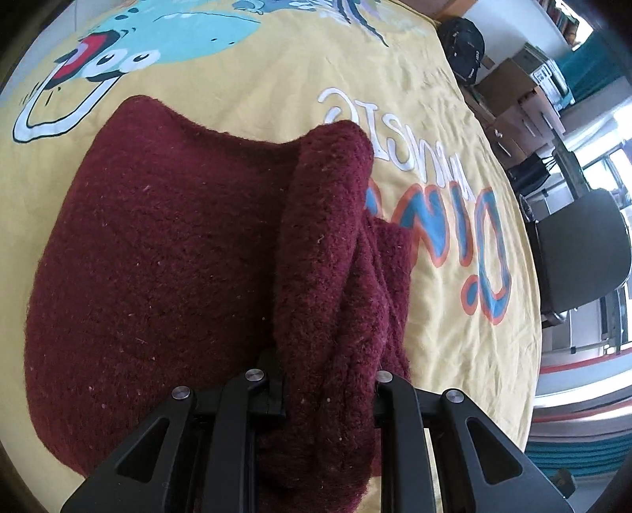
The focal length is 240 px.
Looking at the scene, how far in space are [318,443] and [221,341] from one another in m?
0.081

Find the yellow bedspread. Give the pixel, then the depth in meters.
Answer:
[434, 347], 0.208 meters

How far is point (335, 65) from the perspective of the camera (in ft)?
0.980

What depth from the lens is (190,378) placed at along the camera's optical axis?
107mm

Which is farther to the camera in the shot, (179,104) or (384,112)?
(384,112)

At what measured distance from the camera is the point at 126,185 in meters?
0.111

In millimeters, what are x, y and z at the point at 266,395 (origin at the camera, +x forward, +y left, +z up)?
(71, 17, -44)

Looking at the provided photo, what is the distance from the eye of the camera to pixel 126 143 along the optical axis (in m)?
0.119

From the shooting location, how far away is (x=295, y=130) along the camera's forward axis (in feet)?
0.724

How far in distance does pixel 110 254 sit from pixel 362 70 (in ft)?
1.503

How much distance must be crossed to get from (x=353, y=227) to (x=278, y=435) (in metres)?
0.088

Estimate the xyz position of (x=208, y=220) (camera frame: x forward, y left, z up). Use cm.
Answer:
(13.1, 6.5, 2.6)

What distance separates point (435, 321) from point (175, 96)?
0.366m

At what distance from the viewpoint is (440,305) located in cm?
22.4

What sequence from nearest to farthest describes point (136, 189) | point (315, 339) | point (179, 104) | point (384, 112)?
1. point (315, 339)
2. point (136, 189)
3. point (179, 104)
4. point (384, 112)

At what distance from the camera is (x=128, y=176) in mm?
114

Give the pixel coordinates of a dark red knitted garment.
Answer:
(157, 245)

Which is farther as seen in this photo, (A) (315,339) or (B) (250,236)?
(B) (250,236)

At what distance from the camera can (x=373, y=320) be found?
8.7cm
